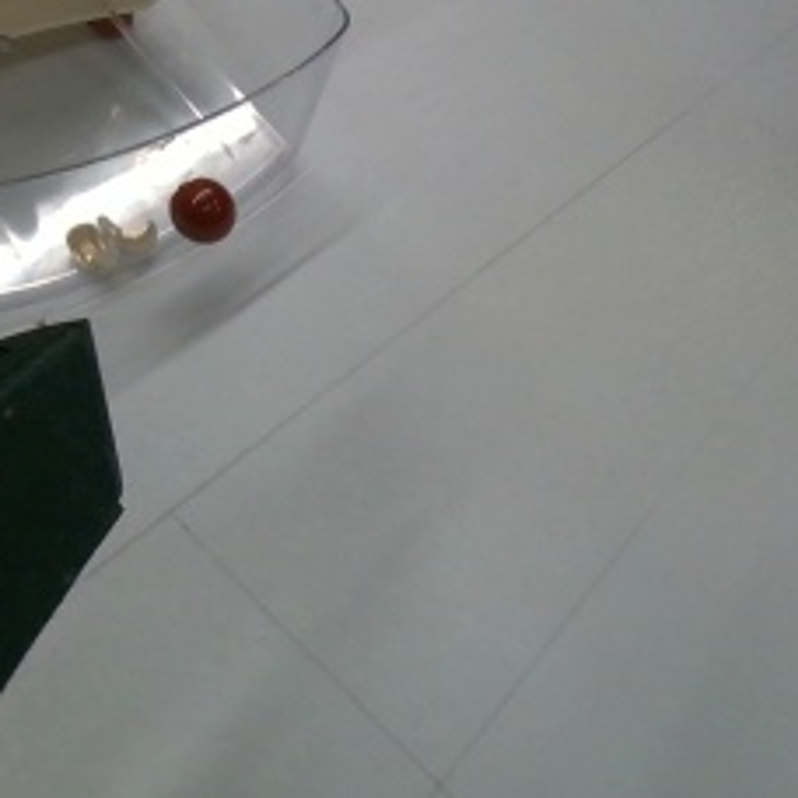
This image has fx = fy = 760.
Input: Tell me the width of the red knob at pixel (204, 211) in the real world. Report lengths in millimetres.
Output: 17mm
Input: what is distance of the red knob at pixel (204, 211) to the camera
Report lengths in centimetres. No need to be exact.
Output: 20cm
